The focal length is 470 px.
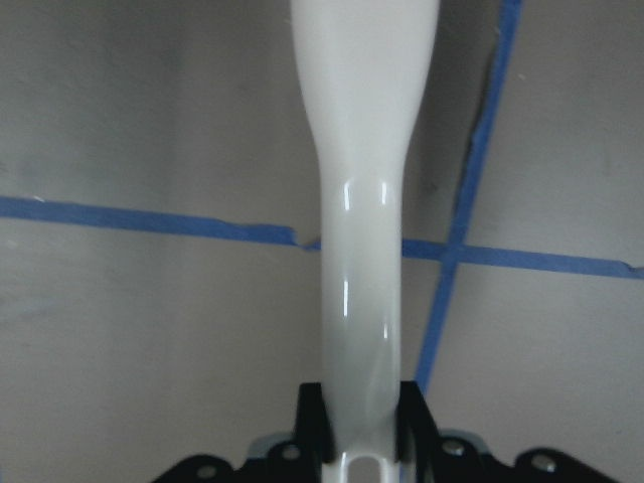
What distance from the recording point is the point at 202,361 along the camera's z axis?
0.25m

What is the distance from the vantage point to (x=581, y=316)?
0.27 metres

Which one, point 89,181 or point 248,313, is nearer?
point 89,181

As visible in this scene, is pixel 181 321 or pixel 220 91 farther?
pixel 181 321

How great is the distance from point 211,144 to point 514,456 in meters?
0.27

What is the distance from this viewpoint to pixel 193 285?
23.0 centimetres

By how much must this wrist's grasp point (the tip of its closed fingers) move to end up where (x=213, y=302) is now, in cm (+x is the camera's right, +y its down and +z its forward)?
(-6.8, -2.8, 7.5)

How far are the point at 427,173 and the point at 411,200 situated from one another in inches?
0.59

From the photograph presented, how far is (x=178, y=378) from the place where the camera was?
248mm

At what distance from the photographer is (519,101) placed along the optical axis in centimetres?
21.4

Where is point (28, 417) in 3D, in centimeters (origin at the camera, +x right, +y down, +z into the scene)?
(-15.9, 9.5, 24.5)

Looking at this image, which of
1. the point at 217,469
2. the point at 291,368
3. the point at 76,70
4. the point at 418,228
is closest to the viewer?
the point at 217,469

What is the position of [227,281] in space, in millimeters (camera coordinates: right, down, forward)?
(-50, 21, 232)

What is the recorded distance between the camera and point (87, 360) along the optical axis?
0.780 feet

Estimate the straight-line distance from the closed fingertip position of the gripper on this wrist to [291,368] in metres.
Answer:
0.10

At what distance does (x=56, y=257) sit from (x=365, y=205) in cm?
17.1

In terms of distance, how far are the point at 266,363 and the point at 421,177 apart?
12.8cm

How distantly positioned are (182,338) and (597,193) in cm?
22.6

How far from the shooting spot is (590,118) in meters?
0.22

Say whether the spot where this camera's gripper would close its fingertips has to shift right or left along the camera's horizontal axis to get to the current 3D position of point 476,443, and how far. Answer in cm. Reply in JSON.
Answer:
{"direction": "right", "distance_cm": 2.6}

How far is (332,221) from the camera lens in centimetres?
11.5

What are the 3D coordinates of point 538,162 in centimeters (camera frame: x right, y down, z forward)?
(10.3, -3.7, 22.8)

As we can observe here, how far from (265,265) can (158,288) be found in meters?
0.05

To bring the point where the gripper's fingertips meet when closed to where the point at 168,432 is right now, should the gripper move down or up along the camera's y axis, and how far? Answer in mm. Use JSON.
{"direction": "down", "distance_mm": 49}

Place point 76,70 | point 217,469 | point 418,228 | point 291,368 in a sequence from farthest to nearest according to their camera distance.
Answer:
point 291,368 → point 418,228 → point 76,70 → point 217,469

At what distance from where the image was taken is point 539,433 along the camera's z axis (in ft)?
0.97

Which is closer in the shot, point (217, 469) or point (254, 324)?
point (217, 469)
